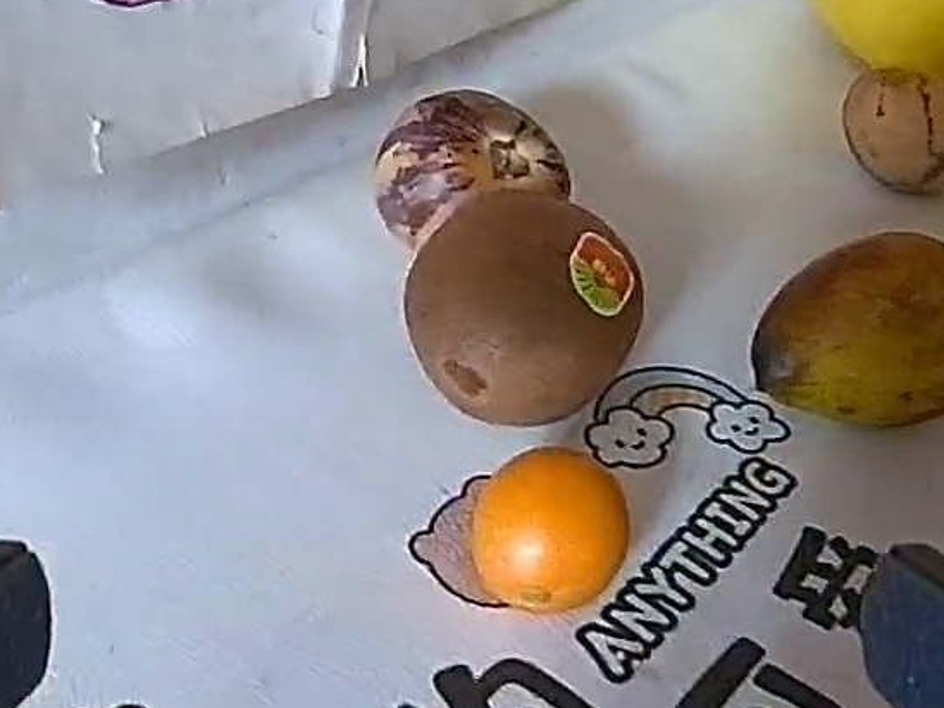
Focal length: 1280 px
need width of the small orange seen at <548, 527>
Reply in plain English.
Close to 3.4 cm.
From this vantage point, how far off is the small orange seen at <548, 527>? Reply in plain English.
25.7 cm or so.
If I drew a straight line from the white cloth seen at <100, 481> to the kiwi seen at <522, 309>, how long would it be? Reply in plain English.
They're about 10.3 cm apart.
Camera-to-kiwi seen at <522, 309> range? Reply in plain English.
Looks like 29.1 cm.
